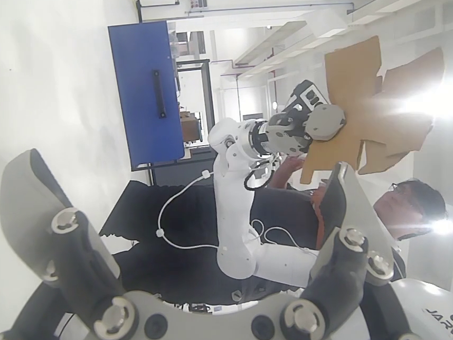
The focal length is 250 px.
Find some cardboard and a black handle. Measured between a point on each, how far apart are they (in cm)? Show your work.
Cardboard: at (371, 101), depth ≈ 28.7 cm
Black handle: at (155, 72), depth ≈ 70.9 cm
Offset across the image ≈ 38.0 cm
Depth offset = 70.9 - 28.7 = 42.2 cm
Distance = √(offset across the image² + depth offset²) = √(38.0² + 42.2²) = 56.8 cm
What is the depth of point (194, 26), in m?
5.98
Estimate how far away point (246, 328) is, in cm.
5.8
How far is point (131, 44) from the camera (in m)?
0.69
